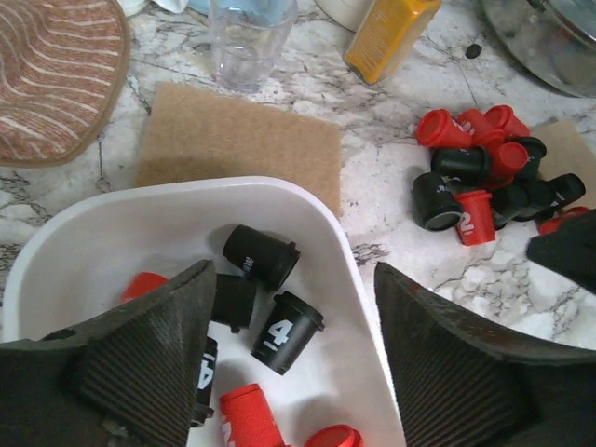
estimated depth of the black pod seen at (292,323): 0.211 m
left or right the yellow bottle seen at (394,23): right
fingertips to the yellow bottle seen at (394,23) along approach axis: 0.235 m
